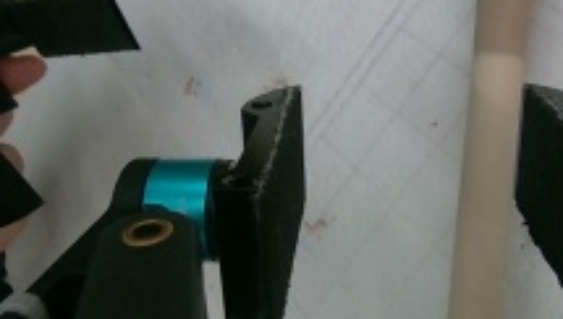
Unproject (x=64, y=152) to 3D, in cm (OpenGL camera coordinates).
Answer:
(-11.3, 0.4, -31.6)

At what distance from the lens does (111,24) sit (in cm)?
19.4

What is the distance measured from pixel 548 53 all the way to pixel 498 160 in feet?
0.135

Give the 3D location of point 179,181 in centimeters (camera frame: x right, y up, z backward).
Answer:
(-1.4, -0.3, -8.2)

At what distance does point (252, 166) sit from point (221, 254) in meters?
0.013

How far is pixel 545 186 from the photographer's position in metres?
0.088

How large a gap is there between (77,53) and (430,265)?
0.139m

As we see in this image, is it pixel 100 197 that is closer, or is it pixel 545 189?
pixel 545 189

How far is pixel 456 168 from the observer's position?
16.9 centimetres

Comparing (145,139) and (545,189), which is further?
(145,139)

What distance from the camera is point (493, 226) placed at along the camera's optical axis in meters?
0.142

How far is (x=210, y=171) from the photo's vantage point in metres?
0.083

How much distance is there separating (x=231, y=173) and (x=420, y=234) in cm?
10.6

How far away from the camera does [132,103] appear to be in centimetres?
28.6

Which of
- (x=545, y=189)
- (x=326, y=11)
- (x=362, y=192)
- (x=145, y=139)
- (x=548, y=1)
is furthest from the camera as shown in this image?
(x=145, y=139)

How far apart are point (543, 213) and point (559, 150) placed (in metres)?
0.012

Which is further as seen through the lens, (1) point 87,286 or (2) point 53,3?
(2) point 53,3

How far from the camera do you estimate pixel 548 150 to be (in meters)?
0.086

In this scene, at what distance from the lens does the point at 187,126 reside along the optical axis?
0.255 m

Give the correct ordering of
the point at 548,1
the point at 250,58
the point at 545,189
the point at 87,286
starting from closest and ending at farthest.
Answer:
1. the point at 87,286
2. the point at 545,189
3. the point at 548,1
4. the point at 250,58

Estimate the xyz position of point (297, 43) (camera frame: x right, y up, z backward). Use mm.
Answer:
(7, 46, -224)

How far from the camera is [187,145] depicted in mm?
252

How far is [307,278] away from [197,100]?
9.9cm
